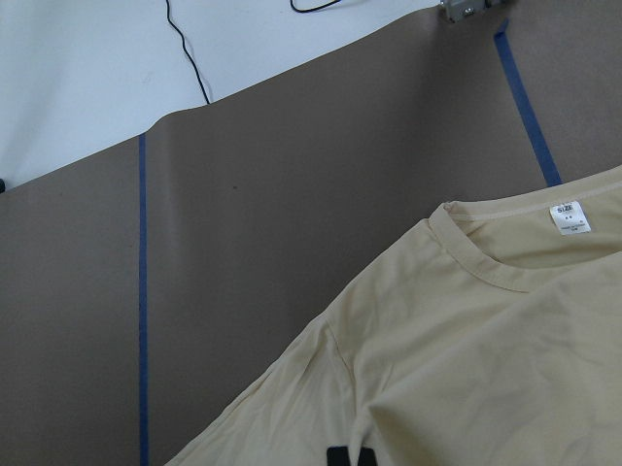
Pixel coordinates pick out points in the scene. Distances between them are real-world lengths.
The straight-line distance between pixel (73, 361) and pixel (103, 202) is 7.4 inches.
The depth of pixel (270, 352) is 15.9 inches.
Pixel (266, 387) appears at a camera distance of 15.4 inches.
